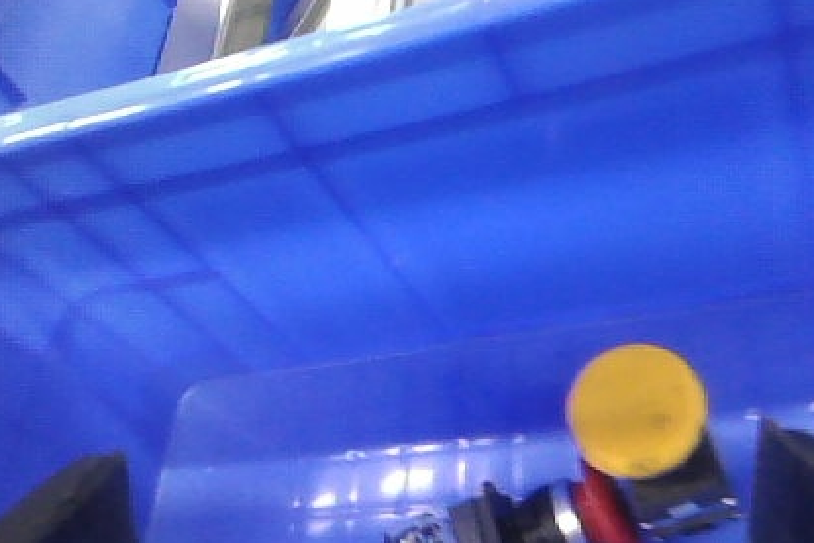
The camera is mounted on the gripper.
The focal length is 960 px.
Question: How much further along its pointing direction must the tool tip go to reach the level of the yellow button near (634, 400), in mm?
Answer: 132mm

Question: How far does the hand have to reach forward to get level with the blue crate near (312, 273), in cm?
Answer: 22.0cm

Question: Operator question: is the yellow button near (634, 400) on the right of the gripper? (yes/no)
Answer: yes

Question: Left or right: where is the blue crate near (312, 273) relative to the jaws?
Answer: left

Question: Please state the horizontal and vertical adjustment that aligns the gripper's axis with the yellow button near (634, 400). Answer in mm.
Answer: 56mm to the right and 60mm down

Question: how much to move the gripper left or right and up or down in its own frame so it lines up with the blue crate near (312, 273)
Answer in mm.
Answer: 41mm to the left and 56mm down

